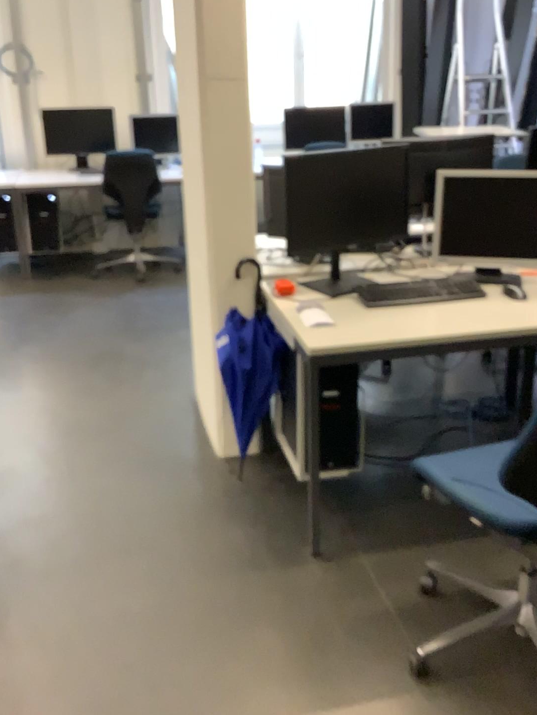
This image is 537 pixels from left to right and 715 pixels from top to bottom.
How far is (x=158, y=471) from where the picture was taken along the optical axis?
10.6 feet

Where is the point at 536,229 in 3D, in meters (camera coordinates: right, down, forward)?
(1.01, -0.48, 2.97)

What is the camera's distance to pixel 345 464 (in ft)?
9.32

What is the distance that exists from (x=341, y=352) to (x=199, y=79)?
1.14 metres

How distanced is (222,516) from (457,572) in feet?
2.83

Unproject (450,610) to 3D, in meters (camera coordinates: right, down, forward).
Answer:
(0.53, 0.74, 2.37)

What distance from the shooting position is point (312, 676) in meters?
2.14

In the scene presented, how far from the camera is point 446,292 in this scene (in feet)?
9.39

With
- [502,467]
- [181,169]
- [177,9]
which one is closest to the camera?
[502,467]

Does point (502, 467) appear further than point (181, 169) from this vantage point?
No

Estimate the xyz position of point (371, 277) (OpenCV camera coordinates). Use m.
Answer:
(0.39, -0.30, 3.02)

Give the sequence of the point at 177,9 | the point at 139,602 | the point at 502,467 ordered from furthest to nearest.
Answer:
the point at 177,9 > the point at 139,602 > the point at 502,467

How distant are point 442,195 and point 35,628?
2048 millimetres

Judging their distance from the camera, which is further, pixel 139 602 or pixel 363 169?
pixel 363 169

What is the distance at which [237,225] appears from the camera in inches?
119

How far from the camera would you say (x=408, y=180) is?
10.6ft

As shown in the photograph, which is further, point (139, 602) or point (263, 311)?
point (263, 311)

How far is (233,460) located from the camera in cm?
330

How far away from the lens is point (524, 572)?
2.42 m

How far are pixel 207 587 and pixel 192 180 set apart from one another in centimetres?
144

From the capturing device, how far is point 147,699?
2.09m

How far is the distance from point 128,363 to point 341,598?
2278 mm

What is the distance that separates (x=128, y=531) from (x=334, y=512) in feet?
2.38
